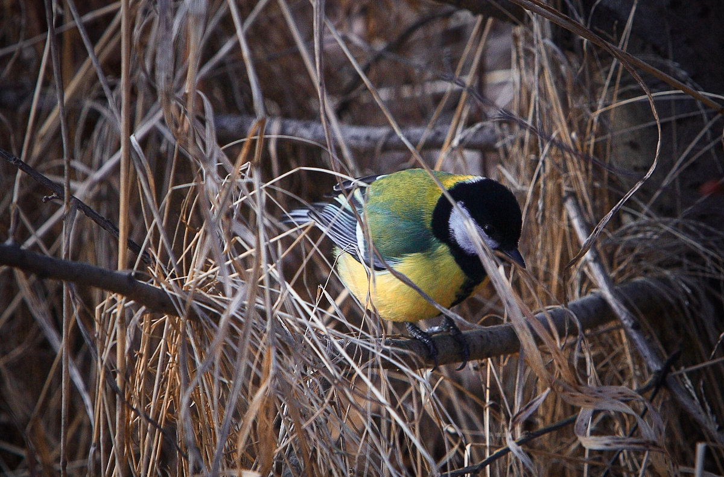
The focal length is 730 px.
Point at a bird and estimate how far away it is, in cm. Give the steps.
Pixel: (416, 242)
Endpoints: (283, 221), (516, 246)
Apparent span = sqrt((516 - 283)^2 + (246 - 221)^2) = 234 px
Physical span ≈ 10.3 cm
Distance from the camera = focal length * physical span / apparent span = 730 * 10.3 / 234 = 32.1 cm
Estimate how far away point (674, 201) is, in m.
0.330
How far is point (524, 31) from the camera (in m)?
0.342
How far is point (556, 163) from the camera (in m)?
0.325
